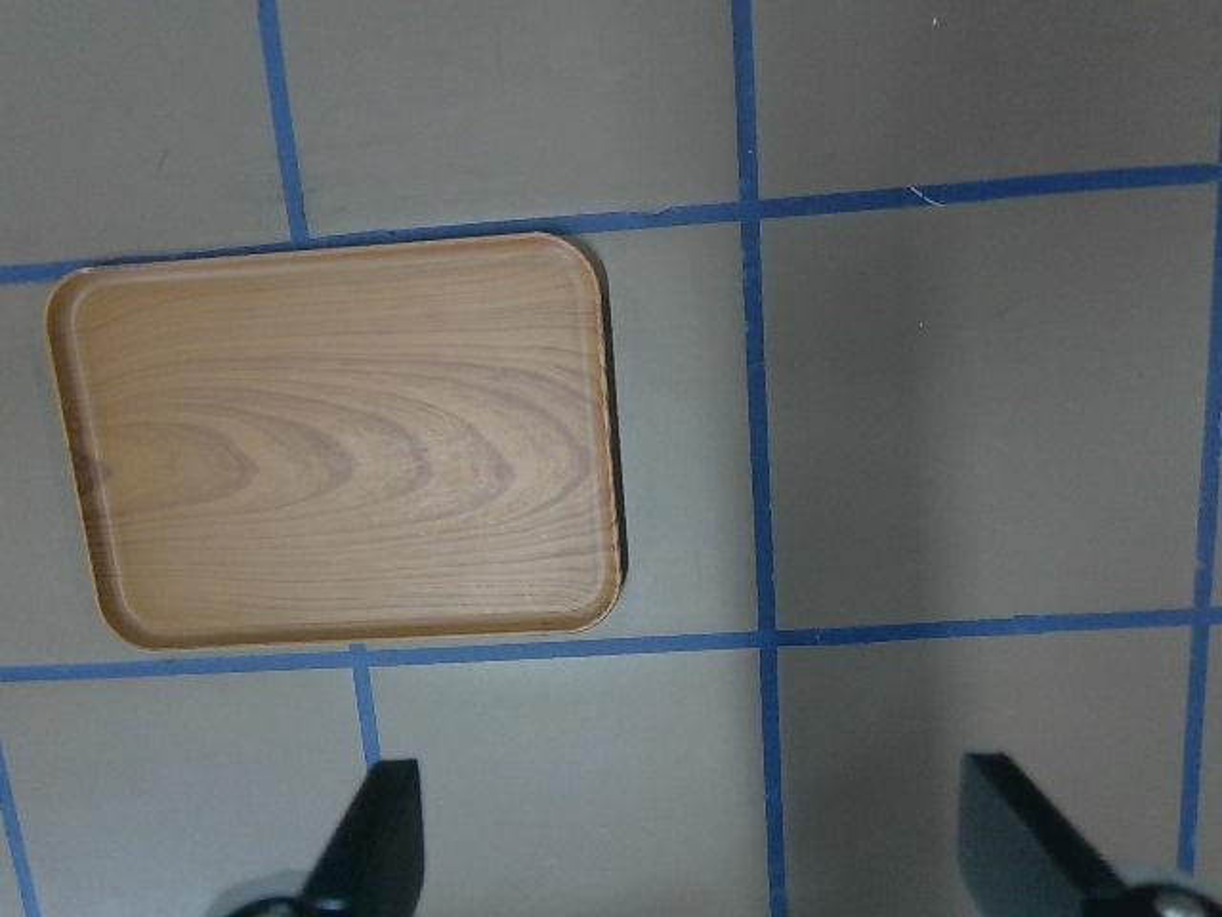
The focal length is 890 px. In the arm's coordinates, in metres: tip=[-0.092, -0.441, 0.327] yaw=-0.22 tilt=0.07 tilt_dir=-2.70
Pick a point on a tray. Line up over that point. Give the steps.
Tray: at (346, 444)
Spot straight below the gripper: (674, 469)
Gap right in the image ≈ -0.186 m
Gap up in the image ≈ 0.017 m
Image right, in the arm's axes = (cos(yaw), sin(yaw)) = (cos(-0.22), sin(-0.22)) = (0.976, -0.218)
Image up, in the arm's axes = (-sin(yaw), cos(yaw)) = (0.218, 0.976)
Move = gap right × image right + gap up × image up = -0.186 × (0.976, -0.218) + 0.017 × (0.218, 0.976) = (-0.178, 0.057) m
Target = tip + move = (-0.092, -0.441) + (-0.178, 0.057) = (-0.270, -0.384) m
Length of the move = √((-0.178)² + 0.057²) = 0.187 m
Already lined up (within 0.02 m)? 0.187 ≥ 0.02, so no
